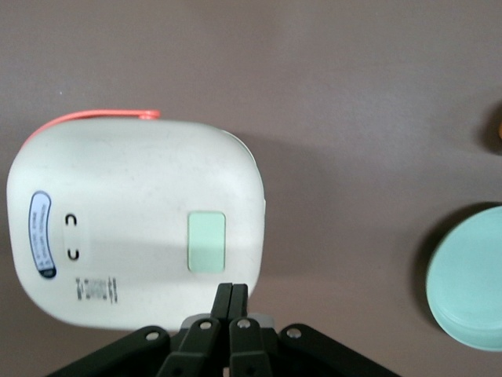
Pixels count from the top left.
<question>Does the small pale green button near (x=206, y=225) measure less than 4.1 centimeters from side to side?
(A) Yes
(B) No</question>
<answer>A</answer>
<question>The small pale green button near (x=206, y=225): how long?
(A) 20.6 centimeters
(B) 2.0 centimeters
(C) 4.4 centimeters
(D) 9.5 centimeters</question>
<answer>C</answer>
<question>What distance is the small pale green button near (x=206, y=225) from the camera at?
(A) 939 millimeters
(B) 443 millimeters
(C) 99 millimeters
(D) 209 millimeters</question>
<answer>D</answer>
